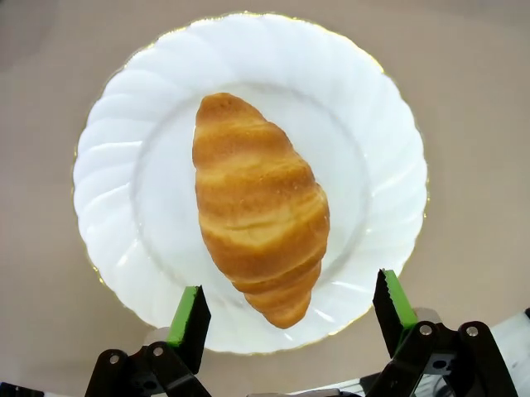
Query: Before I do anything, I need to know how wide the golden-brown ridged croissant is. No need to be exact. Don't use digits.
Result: Sixty-seven millimetres
